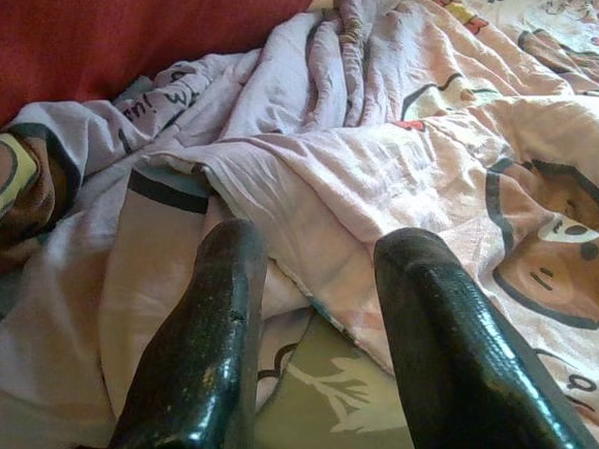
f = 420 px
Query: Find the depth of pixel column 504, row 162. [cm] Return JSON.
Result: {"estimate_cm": 38.1}
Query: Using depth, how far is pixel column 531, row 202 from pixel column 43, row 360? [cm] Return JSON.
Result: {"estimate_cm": 35.6}
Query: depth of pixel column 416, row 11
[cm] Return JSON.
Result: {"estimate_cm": 67.0}
